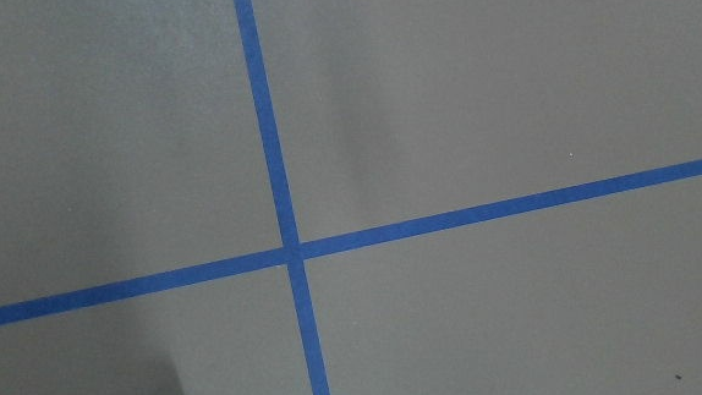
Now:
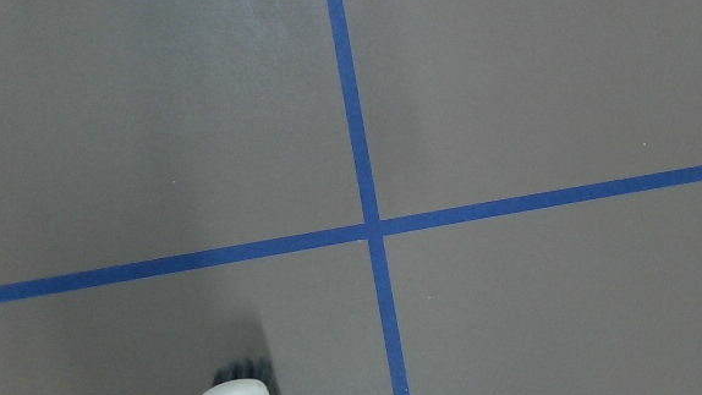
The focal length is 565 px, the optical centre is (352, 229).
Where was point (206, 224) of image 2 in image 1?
[107, 254]
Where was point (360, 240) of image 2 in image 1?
[278, 265]
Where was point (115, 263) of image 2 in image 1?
[5, 301]
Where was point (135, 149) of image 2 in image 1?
[24, 174]
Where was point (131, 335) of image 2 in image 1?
[26, 380]
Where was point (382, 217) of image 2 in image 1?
[302, 239]
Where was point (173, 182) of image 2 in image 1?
[68, 210]
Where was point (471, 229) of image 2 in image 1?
[396, 249]
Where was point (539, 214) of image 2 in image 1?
[467, 231]
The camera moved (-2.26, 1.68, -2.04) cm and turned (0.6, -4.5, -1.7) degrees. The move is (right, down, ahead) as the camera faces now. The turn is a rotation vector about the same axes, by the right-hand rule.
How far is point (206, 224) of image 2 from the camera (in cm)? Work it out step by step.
Match in image 1: (107, 254)
Lens distortion: small
With the camera's turn undone = (107, 254) rotated by (-0.6, 4.5, 1.7) degrees = (157, 253)
Shift in x = 157 − 206 = -49 px
Pixels from centre = 157 − 352 = -195 px
Depth = (focal length × move right − pixels from centre × move ahead) / shift = (565 × (-2.26) − (-195) × (-2.04)) / (-49) = (-1276.9 − 397.8) / (-49) = -1674.7 / (-49) = 34.2 cm
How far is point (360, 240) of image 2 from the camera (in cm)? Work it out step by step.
Match in image 1: (278, 265)
Lens distortion: small
With the camera's turn undone = (278, 265) rotated by (-0.6, 4.5, 1.7) degrees = (322, 269)
Shift in x = 322 − 360 = -38 px
Pixels from centre = 322 − 352 = -30 px
Depth = (focal length × move right − pixels from centre × move ahead) / shift = (565 × (-2.26) − (-30) × (-2.04)) / (-38) = (-1276.9 − 61.2) / (-38) = -1338.1 / (-38) = 35.2 cm
